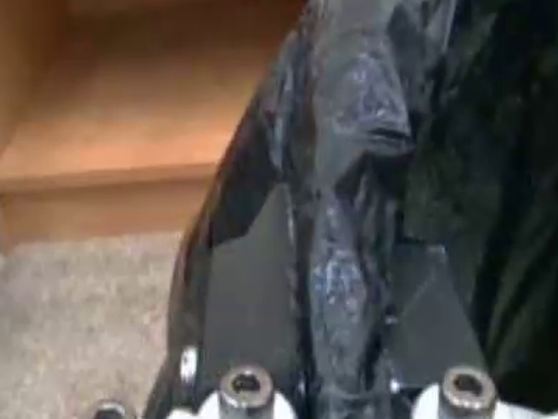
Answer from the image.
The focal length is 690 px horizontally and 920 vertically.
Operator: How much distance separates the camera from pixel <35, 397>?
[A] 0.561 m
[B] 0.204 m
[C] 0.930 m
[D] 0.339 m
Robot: A
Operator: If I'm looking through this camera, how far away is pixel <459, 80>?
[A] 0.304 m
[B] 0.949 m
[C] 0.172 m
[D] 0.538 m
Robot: C
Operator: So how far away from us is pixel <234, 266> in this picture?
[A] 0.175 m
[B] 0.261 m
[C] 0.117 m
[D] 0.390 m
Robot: C
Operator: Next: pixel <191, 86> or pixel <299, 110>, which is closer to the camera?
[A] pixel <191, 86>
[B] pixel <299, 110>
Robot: B
